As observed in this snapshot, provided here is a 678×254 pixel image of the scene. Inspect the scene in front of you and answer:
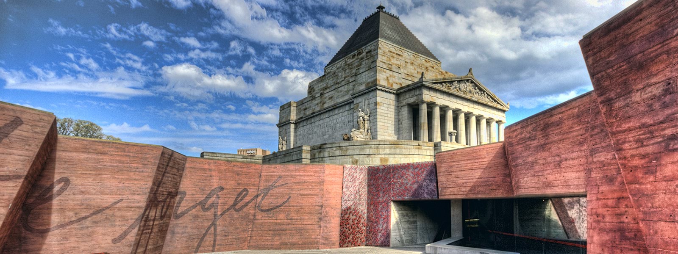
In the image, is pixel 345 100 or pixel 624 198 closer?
pixel 624 198

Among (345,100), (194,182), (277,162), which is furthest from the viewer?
(345,100)

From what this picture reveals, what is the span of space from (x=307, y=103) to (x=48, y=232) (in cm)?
3422

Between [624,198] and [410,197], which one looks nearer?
[624,198]

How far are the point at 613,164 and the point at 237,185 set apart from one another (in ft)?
51.8

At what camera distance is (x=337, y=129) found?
129 ft

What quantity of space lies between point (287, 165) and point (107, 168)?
8596mm

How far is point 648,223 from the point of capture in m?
8.96

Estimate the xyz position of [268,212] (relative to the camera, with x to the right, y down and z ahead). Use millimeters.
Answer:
(-3648, 4436, 19797)

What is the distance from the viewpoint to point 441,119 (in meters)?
40.4

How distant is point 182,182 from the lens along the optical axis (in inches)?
704

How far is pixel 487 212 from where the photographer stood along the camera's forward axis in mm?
21891

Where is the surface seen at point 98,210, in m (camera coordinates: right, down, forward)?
(-8.93, 3.11, 14.24)

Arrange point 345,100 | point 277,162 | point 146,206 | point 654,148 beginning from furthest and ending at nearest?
point 345,100
point 277,162
point 146,206
point 654,148

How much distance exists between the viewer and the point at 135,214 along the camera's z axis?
15.0m

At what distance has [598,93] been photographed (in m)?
10.5

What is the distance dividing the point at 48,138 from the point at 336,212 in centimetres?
1310

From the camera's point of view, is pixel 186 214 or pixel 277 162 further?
pixel 277 162

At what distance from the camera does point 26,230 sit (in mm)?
12664

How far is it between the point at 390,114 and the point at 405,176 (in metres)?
15.6

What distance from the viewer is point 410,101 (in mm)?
35406

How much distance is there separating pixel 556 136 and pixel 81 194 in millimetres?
16695

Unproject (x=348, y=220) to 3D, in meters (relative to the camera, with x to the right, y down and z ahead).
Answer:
(0.55, 5.12, 20.97)
